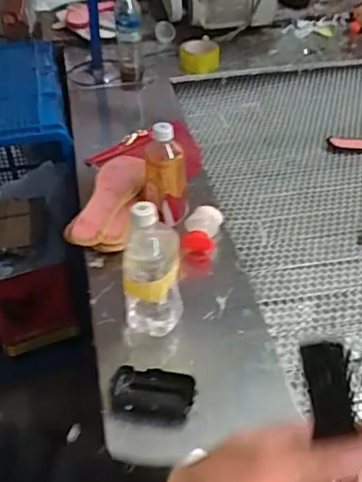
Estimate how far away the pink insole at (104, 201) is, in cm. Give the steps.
Opposite edges: (122, 155), (92, 247)
Actual size ≈ 16.8 cm
Apparent size = √((122 - 92)² + (247 - 155)²) = 97 px
Focal length ≈ 560 px
Distance = focal length · actual size / apparent size = 560 · 16.8 / 97 = 97.0 cm
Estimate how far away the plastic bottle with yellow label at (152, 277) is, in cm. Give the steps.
Opposite edges: (147, 201), (155, 336)
Actual size ≈ 18.6 cm
Apparent size = √((155 - 147)² + (336 - 201)²) = 135 px
Distance = focal length · actual size / apparent size = 560 · 18.6 / 135 = 77.2 cm
